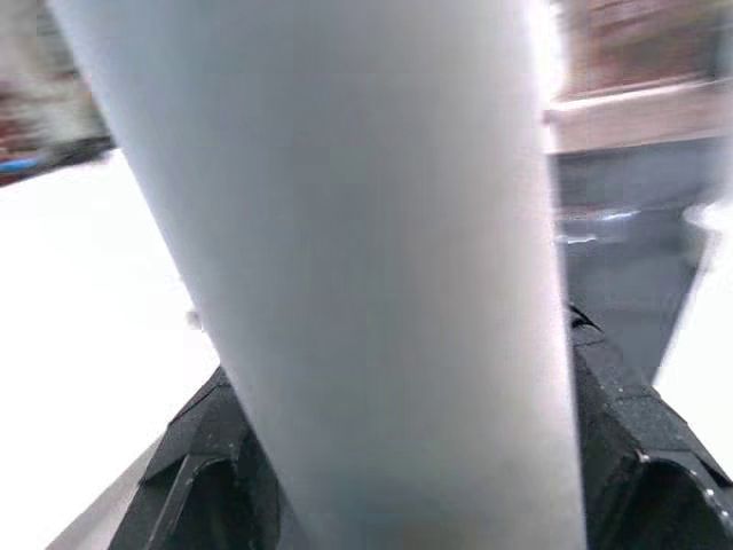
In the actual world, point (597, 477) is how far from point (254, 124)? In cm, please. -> ~6.3 centimetres
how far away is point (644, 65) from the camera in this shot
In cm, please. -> Close to 84.1 centimetres.
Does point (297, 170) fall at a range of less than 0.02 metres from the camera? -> no
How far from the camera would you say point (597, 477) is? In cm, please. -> Around 6.4 centimetres.
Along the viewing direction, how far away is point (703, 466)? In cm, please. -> 5.8 centimetres.
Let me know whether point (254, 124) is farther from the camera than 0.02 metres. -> yes
